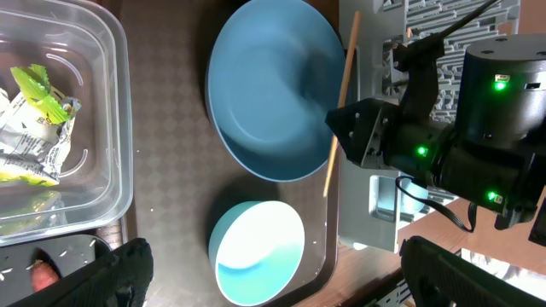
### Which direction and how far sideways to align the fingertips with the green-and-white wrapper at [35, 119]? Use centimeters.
Left 18.4 cm.

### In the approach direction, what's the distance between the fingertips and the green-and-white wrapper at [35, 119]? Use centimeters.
12.9 cm.

